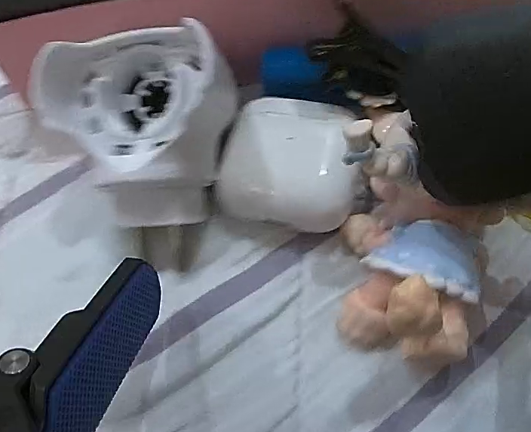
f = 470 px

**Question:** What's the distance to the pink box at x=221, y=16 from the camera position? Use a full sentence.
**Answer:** From the lens, the pink box at x=221, y=16 is about 136 millimeters away.

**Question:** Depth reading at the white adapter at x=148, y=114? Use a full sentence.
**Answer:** The white adapter at x=148, y=114 appears at a camera distance of 128 millimeters.

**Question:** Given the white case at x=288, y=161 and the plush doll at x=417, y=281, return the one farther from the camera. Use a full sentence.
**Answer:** In terms of distance to the camera, between the white case at x=288, y=161 and the plush doll at x=417, y=281 the larger belongs to the white case.

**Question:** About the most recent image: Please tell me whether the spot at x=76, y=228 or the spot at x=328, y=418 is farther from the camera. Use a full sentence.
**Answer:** Out of the spot at x=76, y=228 and the spot at x=328, y=418, the one further from the camera is the spot at x=76, y=228.

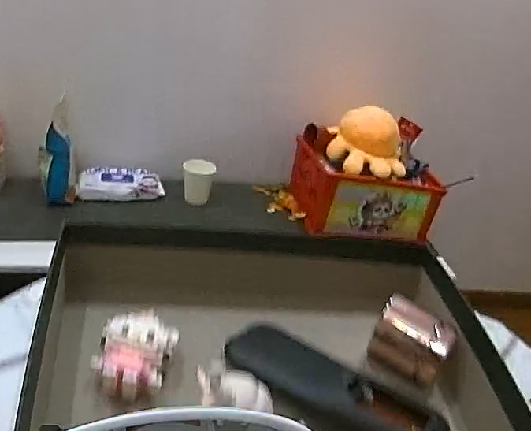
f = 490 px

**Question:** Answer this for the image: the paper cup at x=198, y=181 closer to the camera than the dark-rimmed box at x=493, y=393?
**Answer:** No.

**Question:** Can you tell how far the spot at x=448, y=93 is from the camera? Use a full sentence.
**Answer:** The spot at x=448, y=93 appears at a camera distance of 1261 millimeters.

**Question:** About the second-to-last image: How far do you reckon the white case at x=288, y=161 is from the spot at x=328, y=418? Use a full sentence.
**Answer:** The direct distance between the white case at x=288, y=161 and the spot at x=328, y=418 works out to 73 millimeters.

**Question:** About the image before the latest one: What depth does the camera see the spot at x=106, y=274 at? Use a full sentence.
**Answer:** The spot at x=106, y=274 appears at a camera distance of 139 millimeters.

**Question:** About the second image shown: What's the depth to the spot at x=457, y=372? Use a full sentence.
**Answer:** From where the picture was taken, the spot at x=457, y=372 is about 314 millimeters away.

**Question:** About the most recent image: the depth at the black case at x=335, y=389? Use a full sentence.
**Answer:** The black case at x=335, y=389 has a depth from the camera of 256 millimeters.

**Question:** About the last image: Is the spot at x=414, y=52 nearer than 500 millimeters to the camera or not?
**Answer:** No.

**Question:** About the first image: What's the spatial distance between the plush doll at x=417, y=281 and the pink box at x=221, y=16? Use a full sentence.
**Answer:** The distance of the plush doll at x=417, y=281 from the pink box at x=221, y=16 is about 97 millimeters.

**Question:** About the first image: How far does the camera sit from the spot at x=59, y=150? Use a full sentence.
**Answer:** Along the camera's viewing axis, the spot at x=59, y=150 is 160 millimeters out.

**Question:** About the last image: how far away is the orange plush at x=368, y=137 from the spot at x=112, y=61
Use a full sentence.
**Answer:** The straight-line distance between the spot at x=112, y=61 and the orange plush at x=368, y=137 is 583 millimeters.

